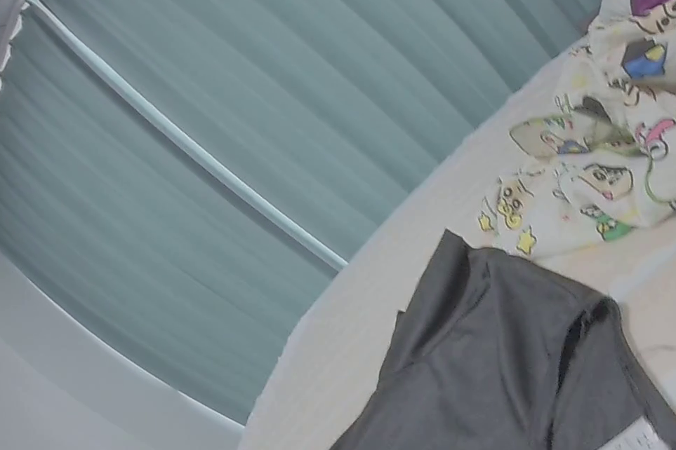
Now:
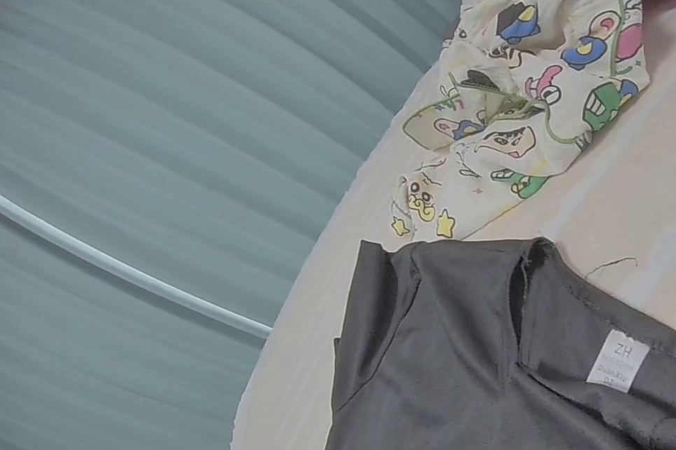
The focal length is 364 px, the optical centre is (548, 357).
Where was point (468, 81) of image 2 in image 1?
[581, 107]
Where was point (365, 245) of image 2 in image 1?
[447, 234]
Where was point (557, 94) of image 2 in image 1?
[663, 151]
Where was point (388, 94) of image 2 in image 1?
[510, 70]
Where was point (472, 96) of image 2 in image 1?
[582, 121]
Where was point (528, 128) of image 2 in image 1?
[628, 171]
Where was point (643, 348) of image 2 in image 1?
[664, 449]
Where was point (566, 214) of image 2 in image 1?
[639, 277]
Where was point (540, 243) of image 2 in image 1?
[605, 302]
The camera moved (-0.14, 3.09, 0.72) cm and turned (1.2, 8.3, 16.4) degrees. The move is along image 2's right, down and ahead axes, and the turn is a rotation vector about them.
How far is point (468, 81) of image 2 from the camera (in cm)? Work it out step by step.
Match in image 1: (581, 107)
Lens distortion: too large to triangulate
Depth by eye ≈ 21.6 cm
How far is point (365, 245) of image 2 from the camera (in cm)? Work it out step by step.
Match in image 1: (447, 234)
Lens distortion: too large to triangulate
Depth by eye ≈ 30.1 cm
